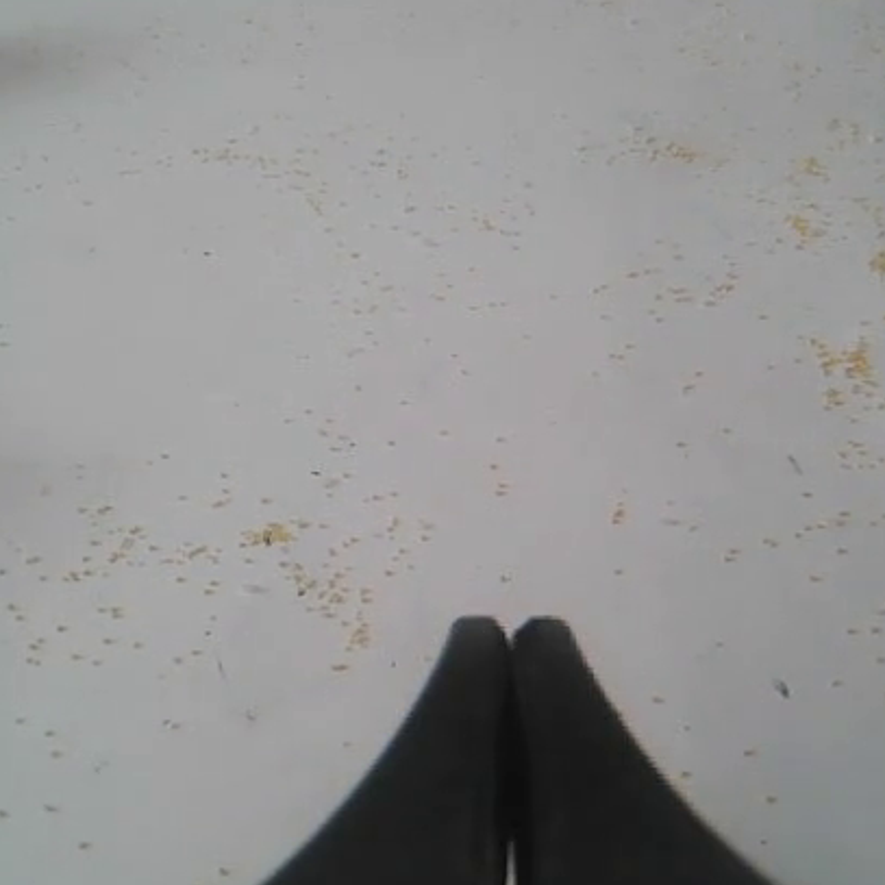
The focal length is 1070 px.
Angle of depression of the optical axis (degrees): 44
